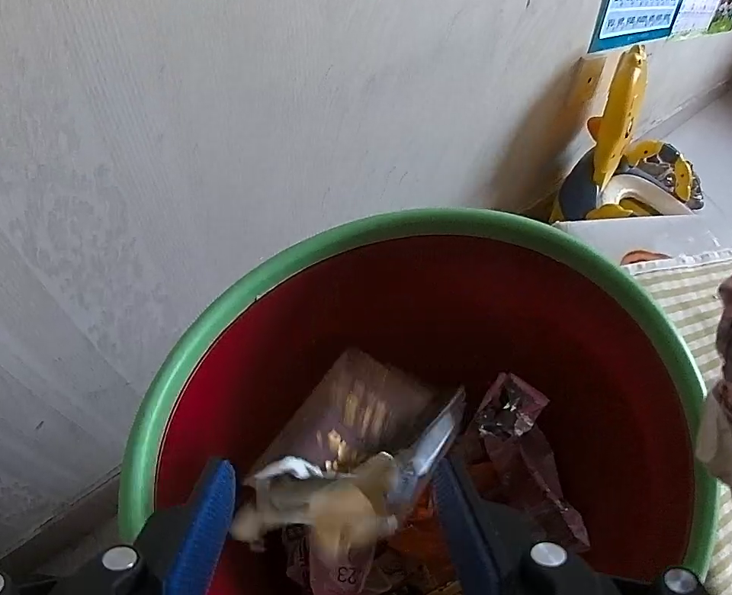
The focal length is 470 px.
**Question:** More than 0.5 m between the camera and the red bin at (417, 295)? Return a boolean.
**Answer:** false

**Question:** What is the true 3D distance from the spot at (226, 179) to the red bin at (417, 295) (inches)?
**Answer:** 7.3 in

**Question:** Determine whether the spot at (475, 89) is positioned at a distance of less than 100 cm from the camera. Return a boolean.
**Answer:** true

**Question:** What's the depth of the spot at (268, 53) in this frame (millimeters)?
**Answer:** 284 mm

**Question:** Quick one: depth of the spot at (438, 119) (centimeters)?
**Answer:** 46.3 cm

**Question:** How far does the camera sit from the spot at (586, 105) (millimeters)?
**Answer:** 671 mm

